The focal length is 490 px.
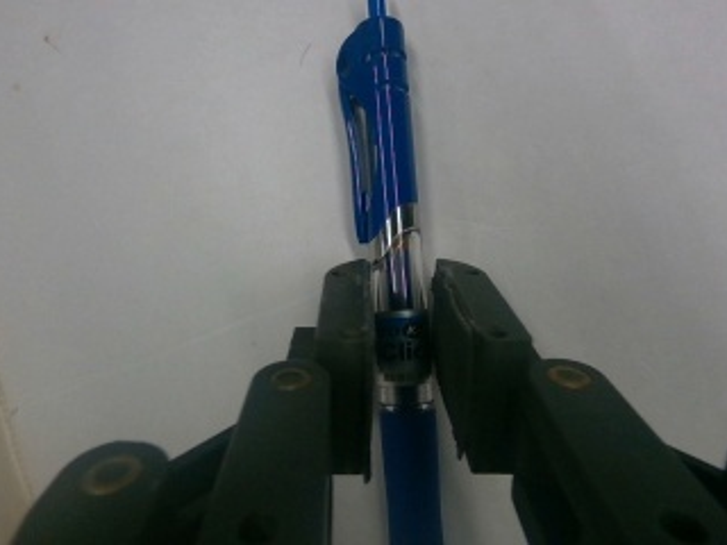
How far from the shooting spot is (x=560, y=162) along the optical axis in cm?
11.2

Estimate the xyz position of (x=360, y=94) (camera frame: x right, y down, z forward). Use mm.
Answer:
(-1, -34, 94)

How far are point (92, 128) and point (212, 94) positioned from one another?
0.103ft

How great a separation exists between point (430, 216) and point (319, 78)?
4.3 cm

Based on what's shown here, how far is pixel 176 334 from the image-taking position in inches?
4.47

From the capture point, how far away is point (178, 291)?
115mm

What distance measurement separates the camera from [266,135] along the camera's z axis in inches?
4.62

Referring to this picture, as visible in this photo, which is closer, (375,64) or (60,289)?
(375,64)

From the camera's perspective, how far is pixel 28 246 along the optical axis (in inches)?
4.65

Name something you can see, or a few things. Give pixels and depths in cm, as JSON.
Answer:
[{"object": "blue pen", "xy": [385, 228], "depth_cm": 9.0}]

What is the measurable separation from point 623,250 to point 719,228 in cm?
2.1

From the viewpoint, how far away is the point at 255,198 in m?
0.116

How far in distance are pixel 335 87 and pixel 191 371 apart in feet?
0.245

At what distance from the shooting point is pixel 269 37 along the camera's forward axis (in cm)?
12.0

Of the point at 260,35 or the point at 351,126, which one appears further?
the point at 260,35

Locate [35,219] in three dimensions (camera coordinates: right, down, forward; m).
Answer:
(-0.080, -0.013, 0.119)

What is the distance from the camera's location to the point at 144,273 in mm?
116

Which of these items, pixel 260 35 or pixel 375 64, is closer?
pixel 375 64
